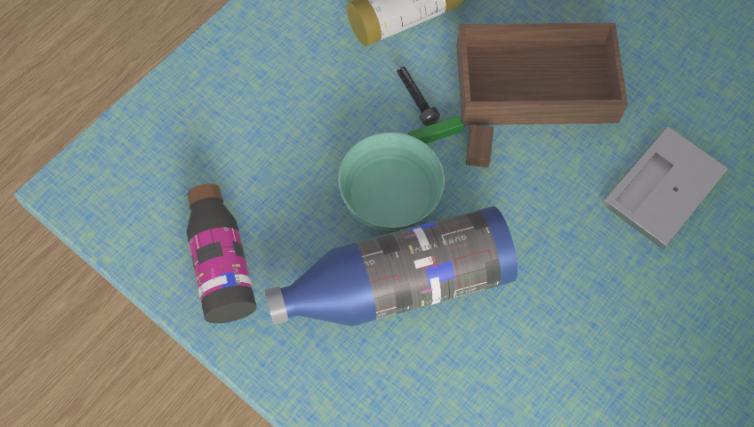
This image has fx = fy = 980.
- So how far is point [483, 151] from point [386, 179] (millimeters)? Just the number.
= 93
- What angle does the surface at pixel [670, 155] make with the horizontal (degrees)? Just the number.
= 1
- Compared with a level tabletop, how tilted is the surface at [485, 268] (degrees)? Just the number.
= 47
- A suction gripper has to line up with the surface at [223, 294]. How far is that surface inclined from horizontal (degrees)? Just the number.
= 4
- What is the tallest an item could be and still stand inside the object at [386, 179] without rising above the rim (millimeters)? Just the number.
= 29
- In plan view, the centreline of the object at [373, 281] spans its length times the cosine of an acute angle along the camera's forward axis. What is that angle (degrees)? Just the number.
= 71
